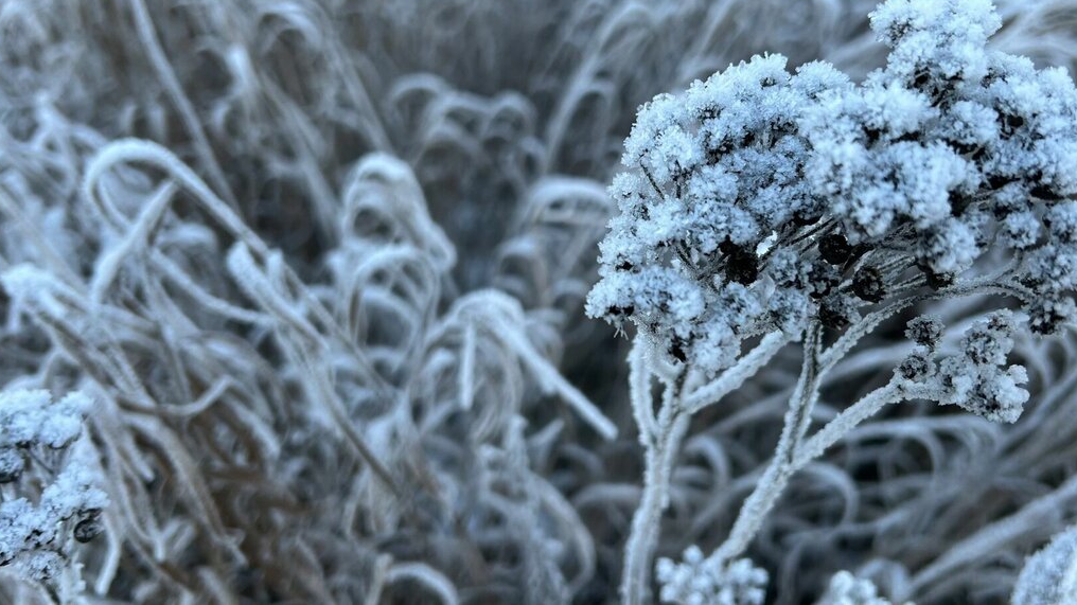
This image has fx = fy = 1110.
From the viewpoint of this photo, the plant stem at (779, 459) is 0.16 m away.
